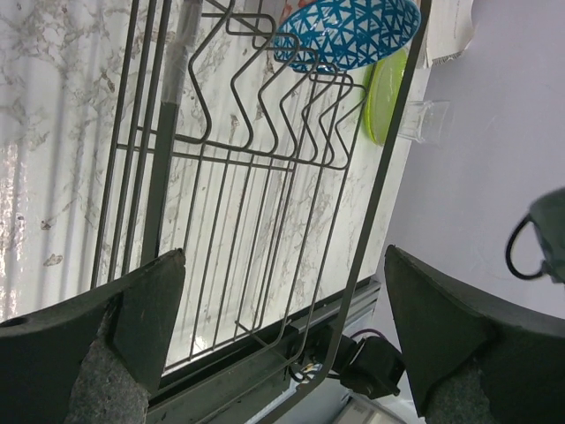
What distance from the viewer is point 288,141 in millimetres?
394

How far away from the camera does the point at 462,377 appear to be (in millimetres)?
82

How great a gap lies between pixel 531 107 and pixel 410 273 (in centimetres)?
75.3

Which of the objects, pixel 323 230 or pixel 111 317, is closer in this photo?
pixel 111 317

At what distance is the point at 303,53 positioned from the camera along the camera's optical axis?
322mm

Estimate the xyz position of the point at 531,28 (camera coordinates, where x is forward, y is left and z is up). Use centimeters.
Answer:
(67.7, -48.3, 36.5)

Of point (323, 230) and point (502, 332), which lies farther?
point (323, 230)

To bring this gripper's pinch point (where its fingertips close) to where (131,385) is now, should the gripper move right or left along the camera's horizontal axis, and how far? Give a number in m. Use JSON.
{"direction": "left", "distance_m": 0.043}

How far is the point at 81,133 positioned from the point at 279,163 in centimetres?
21.5

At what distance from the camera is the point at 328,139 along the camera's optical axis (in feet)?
1.488

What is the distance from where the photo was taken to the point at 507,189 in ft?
2.320

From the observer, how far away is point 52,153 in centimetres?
20.7

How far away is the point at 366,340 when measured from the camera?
0.564 metres

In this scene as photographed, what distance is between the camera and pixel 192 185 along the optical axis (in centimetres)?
30.0

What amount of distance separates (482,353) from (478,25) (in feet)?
2.837

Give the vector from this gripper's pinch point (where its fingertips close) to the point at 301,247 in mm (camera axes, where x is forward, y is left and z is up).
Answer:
(295, -19, -25)

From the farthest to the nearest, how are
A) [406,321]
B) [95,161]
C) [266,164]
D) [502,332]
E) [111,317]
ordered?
[266,164] → [95,161] → [406,321] → [111,317] → [502,332]

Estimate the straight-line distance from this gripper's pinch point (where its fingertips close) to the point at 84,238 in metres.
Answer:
0.164

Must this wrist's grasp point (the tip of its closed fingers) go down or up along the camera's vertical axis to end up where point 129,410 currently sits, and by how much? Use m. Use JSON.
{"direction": "down", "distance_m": 0.037}

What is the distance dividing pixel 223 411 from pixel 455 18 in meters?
0.787

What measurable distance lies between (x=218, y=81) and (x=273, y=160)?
0.113m

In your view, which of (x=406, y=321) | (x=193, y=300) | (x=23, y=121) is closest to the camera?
(x=406, y=321)

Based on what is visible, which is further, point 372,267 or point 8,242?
point 372,267

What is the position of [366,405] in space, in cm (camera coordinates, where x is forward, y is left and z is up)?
(86.7, -20.0, -48.4)

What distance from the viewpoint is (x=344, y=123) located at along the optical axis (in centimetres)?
48.9

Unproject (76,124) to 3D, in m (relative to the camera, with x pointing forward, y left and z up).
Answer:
(0.213, 0.131, 0.055)

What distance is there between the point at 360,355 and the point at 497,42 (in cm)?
68.1
